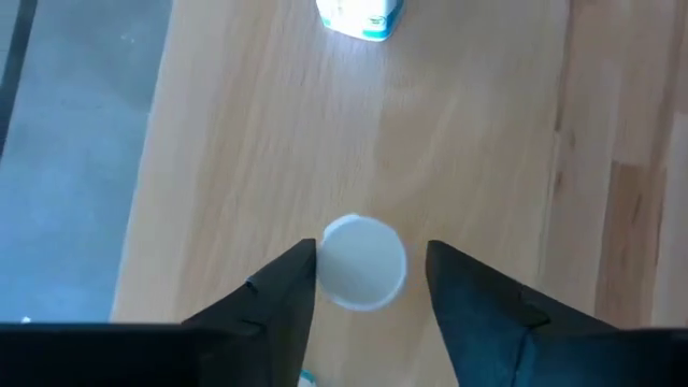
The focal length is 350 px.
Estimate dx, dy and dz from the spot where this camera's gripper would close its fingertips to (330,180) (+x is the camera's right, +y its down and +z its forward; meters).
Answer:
(-0.018, -0.027, 0.054)

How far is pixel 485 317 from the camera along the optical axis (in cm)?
7.2

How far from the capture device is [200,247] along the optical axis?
16.8 cm

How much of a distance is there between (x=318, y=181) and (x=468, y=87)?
0.08 m

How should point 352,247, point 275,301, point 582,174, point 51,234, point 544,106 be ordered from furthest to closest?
point 51,234, point 582,174, point 544,106, point 352,247, point 275,301

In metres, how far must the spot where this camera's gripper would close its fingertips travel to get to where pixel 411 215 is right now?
0.05

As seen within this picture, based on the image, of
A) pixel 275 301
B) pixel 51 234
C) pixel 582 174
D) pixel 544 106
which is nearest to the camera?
pixel 275 301

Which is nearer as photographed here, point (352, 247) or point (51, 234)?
point (352, 247)

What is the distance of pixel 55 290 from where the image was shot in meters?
1.25

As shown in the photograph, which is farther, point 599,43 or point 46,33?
point 46,33

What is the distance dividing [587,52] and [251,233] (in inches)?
12.60

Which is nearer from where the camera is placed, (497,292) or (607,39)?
(497,292)

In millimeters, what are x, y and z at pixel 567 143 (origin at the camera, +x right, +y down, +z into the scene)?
(188, -45, 294)

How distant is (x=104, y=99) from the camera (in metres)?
1.25

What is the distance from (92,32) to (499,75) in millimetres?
1596

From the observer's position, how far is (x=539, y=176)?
0.15 metres

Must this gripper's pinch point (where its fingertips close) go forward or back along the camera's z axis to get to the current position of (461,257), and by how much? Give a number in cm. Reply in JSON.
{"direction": "back", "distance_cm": 1.8}

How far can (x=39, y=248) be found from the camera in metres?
1.26

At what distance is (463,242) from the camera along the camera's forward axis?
15.6 cm

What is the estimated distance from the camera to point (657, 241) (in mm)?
283

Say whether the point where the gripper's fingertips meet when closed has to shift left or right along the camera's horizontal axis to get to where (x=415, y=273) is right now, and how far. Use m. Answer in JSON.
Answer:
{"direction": "right", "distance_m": 0.021}

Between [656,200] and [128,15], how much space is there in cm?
158.2

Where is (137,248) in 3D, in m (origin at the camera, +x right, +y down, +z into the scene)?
(-0.104, 0.026, 0.172)

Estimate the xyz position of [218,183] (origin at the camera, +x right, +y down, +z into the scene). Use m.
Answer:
(-0.062, -0.007, 0.169)

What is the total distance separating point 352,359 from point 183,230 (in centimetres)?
10.1

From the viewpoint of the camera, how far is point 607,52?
0.30m

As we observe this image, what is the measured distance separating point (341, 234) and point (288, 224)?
0.07 m
